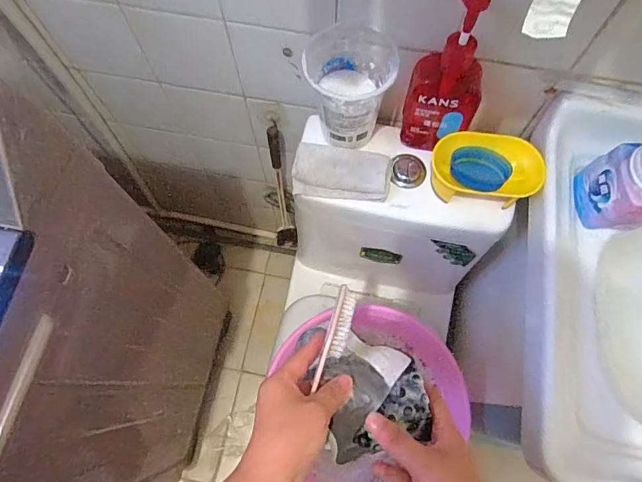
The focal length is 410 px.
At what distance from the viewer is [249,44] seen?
613mm

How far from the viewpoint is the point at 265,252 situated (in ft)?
4.56

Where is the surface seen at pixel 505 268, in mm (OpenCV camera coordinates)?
(305, 45, 677)

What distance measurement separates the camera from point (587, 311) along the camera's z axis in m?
0.54

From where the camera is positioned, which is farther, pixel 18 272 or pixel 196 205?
pixel 196 205

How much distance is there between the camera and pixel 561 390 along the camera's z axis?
1.625 feet

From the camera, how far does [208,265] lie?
1.39m

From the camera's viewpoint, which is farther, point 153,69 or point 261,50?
point 153,69

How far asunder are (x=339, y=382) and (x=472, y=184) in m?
0.34

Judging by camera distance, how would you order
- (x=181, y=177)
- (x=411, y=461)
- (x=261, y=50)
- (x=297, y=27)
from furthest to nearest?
(x=181, y=177) → (x=261, y=50) → (x=297, y=27) → (x=411, y=461)

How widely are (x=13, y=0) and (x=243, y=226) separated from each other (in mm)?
806

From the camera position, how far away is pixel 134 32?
645 mm

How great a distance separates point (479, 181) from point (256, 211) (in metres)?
0.81

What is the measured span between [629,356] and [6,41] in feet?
3.74

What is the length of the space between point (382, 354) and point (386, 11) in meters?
0.41

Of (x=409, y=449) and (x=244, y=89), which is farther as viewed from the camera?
(x=244, y=89)

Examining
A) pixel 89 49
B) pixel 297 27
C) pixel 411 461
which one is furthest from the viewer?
pixel 89 49

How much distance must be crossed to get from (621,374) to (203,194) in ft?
3.48

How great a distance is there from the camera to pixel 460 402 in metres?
0.66

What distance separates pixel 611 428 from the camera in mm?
488

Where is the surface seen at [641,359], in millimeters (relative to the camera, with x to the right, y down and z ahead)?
(478, 177, 613)

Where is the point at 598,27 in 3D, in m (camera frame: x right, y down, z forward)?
(0.326, -0.251, 0.482)

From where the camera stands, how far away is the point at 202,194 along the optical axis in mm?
1224
